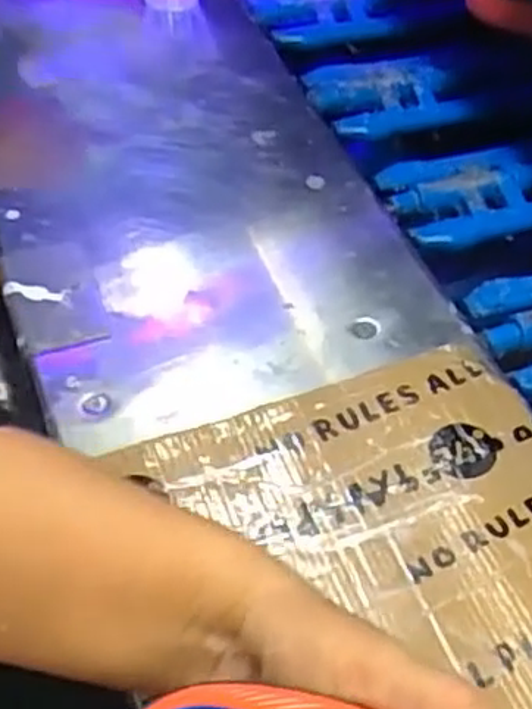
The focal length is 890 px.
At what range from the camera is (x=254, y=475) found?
1.411ft

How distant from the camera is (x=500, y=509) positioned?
1.358 ft

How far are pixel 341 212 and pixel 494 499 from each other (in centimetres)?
24.0

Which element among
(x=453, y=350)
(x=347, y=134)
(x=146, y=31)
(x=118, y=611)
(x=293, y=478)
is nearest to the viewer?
(x=118, y=611)

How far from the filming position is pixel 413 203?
639 millimetres

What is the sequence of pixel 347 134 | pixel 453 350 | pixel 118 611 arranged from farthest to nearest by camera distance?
1. pixel 347 134
2. pixel 453 350
3. pixel 118 611

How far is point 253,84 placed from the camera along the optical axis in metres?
0.675

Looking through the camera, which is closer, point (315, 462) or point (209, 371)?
point (315, 462)

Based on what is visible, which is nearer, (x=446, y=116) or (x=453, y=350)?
(x=453, y=350)

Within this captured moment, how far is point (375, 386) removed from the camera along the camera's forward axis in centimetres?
46.8

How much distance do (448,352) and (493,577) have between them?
13.9 centimetres

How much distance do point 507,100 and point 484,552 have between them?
0.463 m

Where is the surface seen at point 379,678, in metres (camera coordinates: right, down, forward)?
(0.029, 0.084, 0.219)

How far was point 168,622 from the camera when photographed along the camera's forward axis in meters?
0.268

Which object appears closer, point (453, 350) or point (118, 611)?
point (118, 611)

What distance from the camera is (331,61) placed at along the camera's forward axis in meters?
0.788

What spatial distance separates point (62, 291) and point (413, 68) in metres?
0.394

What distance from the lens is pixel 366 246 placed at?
1.835 ft

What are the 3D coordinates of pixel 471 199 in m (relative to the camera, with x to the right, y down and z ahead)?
(0.146, -0.108, 0.635)

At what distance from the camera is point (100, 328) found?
1.673 feet

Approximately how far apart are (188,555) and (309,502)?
156 mm

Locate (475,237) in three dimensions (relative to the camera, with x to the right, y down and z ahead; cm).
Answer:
(15.0, -8.2, 63.4)

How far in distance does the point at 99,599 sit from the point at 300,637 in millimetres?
69
